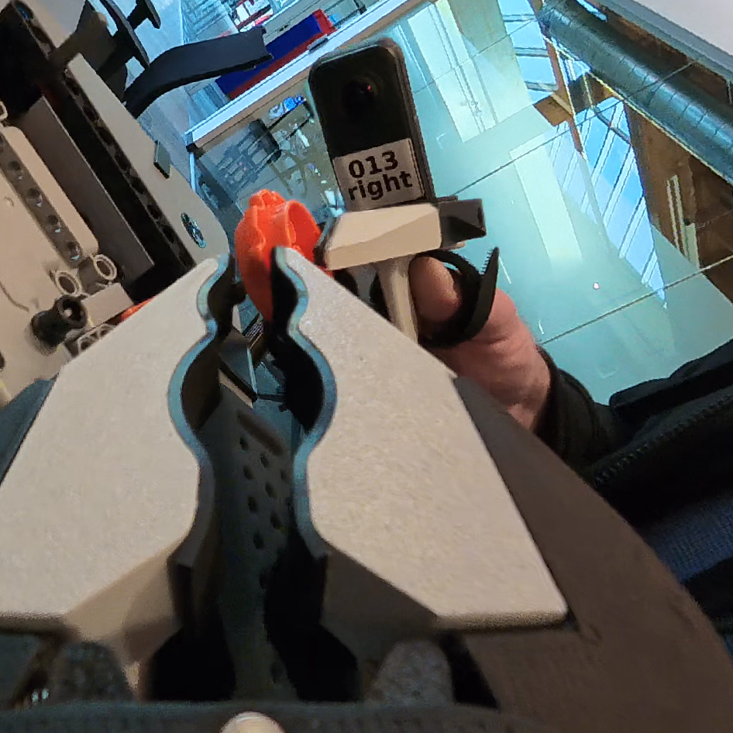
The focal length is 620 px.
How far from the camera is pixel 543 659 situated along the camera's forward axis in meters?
0.066

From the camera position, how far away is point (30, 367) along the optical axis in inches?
4.13

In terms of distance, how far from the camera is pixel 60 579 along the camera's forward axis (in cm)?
6.3

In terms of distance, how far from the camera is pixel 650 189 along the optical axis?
4114mm

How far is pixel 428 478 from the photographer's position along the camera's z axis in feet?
0.268

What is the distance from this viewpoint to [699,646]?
7.0 centimetres

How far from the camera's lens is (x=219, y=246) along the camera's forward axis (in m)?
0.581

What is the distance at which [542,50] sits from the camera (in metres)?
3.728

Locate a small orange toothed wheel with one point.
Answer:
[262, 248]

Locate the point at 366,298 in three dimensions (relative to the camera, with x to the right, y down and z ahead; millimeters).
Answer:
(-3, -26, 230)

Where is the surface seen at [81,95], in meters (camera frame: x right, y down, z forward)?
(-0.078, -0.074, 0.153)
